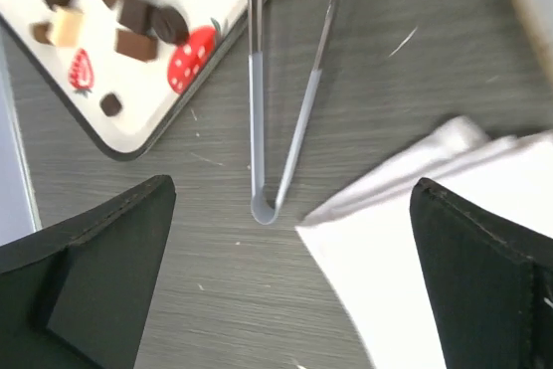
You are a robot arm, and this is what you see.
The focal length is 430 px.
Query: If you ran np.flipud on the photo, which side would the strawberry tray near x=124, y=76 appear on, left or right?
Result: left
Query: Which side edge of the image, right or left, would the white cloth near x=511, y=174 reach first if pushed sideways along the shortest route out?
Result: right
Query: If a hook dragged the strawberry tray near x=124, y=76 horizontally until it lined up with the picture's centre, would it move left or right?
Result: right
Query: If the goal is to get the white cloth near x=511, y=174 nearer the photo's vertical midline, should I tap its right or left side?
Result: right
